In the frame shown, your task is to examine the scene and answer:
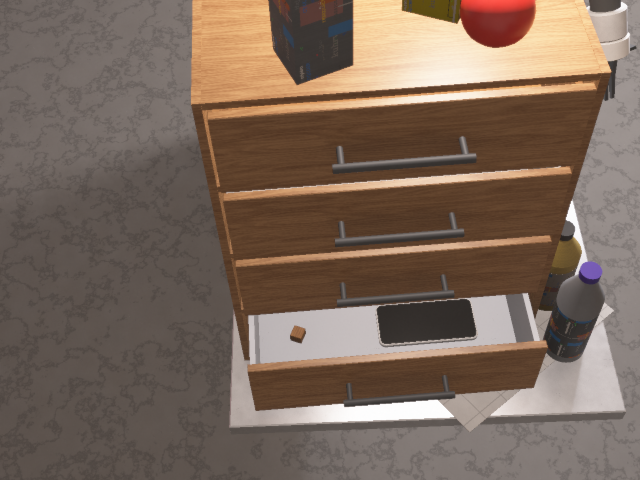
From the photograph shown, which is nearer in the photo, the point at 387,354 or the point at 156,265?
the point at 387,354

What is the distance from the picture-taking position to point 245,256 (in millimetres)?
1152

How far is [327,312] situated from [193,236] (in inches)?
51.59

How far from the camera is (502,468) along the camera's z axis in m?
2.21

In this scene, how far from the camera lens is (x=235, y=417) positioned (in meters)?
1.34

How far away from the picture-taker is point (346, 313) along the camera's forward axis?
1424 mm

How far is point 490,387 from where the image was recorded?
1324mm

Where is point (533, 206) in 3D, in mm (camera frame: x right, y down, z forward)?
(267, -42, 1112)

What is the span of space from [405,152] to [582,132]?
20.1 centimetres

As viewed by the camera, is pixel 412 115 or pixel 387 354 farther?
pixel 387 354

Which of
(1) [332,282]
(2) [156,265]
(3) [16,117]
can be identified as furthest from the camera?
(3) [16,117]

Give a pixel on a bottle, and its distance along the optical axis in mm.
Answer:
(575, 314), 1265 mm

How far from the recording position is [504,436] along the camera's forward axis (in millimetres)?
2259

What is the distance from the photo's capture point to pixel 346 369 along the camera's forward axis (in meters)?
1.25

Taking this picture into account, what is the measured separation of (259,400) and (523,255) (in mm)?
434

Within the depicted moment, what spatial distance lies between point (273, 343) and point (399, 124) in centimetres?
53.5

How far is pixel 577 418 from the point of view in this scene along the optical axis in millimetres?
1339

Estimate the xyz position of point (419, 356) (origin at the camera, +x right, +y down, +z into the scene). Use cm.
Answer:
(13.8, 16.2, 123.6)
